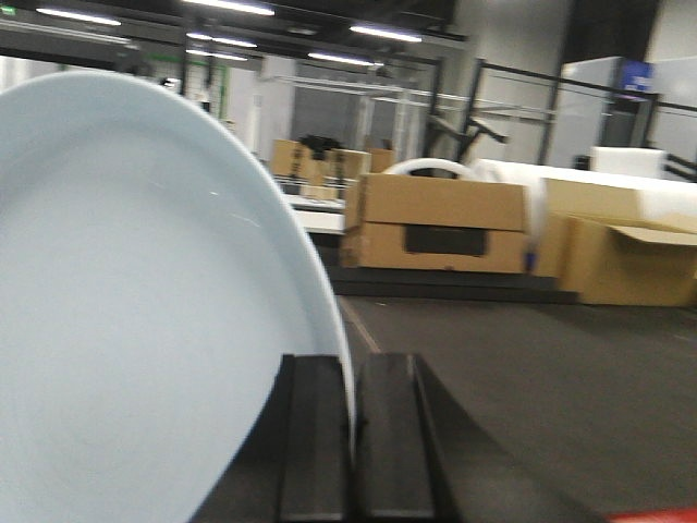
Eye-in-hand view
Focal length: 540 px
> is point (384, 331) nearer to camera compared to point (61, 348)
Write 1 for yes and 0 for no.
0
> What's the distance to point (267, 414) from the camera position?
92 millimeters
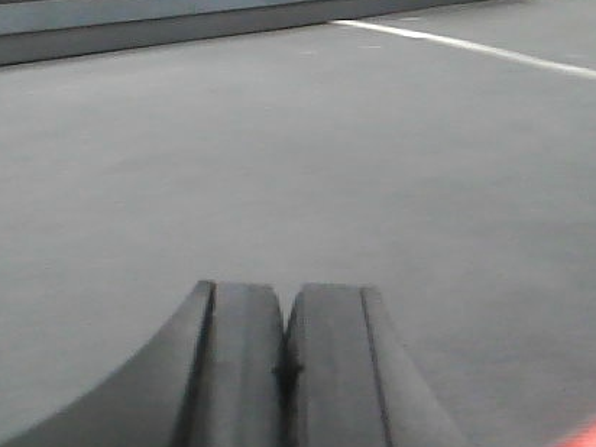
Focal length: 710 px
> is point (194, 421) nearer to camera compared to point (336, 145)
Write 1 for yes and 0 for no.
1
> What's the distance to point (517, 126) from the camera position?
701 millimeters
